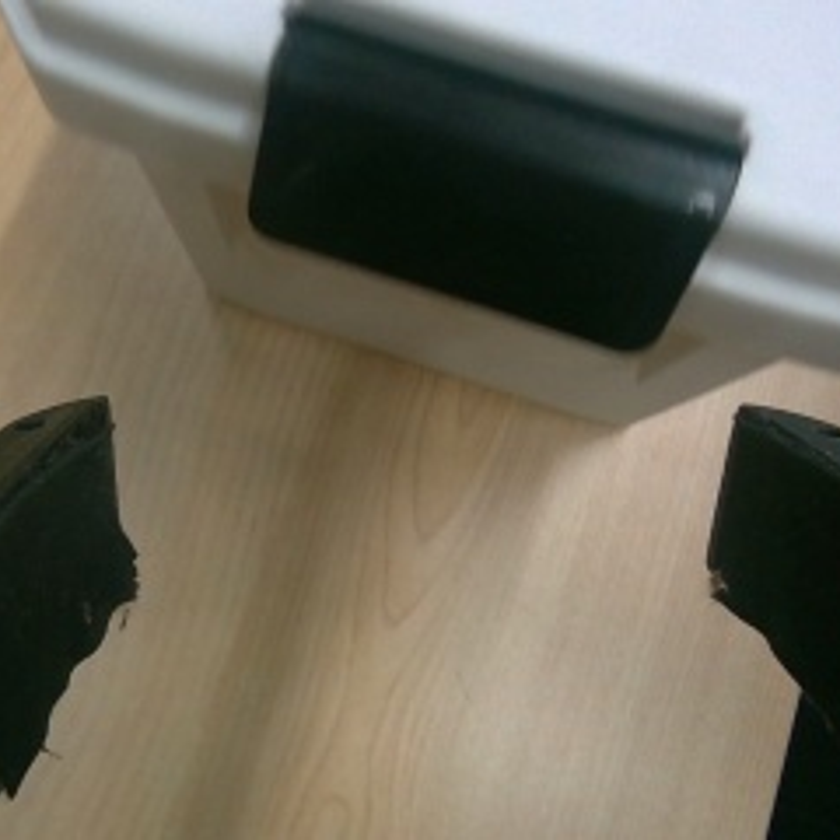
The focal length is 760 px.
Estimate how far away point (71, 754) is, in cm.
22.8
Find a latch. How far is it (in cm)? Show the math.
Position in the image: (491, 187)
Endpoints: (267, 103), (707, 243)
Size in pixels = √((707 − 267)² + (243 − 103)²) = 462 px
Actual size ≈ 6.7 cm
Distance = focal length × actual size / size in pixels = 760 × 6.7 / 462 = 11.0 cm
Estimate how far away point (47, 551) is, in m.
0.080
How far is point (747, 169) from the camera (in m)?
0.110
